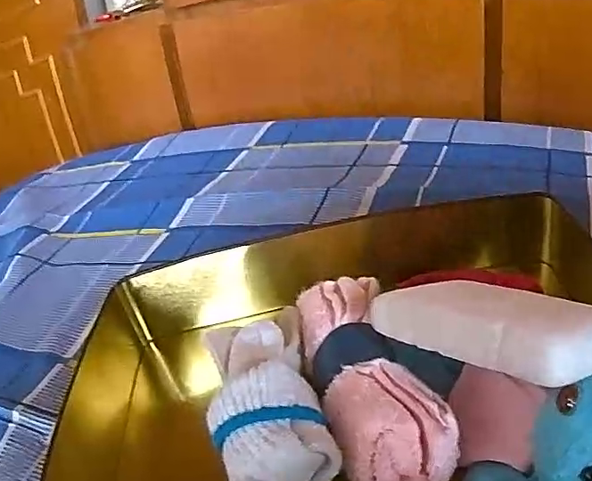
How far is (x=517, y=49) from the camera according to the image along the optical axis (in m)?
0.504

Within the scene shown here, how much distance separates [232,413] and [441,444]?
0.277 ft

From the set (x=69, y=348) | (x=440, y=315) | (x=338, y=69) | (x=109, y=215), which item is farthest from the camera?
(x=338, y=69)

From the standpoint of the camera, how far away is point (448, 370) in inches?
8.94

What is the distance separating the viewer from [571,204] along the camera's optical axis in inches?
14.81

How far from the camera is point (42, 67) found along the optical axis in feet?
4.049

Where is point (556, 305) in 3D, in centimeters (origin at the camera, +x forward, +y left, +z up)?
(19.1, -9.9, -2.3)

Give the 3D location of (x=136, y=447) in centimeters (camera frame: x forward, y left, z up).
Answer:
(28.1, 9.3, -10.7)

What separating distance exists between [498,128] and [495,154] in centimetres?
6.1

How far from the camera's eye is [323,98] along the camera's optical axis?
2.050 ft

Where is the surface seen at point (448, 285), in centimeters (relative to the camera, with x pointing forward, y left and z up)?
(23.5, -6.7, -1.9)

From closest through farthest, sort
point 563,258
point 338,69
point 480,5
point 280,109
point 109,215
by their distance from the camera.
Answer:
point 563,258 → point 480,5 → point 109,215 → point 338,69 → point 280,109

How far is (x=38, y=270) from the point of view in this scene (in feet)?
1.609

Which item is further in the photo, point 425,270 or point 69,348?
point 69,348

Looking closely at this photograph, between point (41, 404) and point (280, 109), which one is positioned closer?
point (41, 404)

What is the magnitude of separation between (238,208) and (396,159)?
146 millimetres

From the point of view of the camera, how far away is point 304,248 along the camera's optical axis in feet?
1.078

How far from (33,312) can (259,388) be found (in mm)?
301

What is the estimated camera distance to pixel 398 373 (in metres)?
0.219

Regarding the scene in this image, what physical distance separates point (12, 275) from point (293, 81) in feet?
1.203

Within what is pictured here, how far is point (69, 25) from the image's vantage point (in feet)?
3.800

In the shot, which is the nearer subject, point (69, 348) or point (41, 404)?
point (41, 404)

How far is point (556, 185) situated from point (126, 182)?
45.2cm
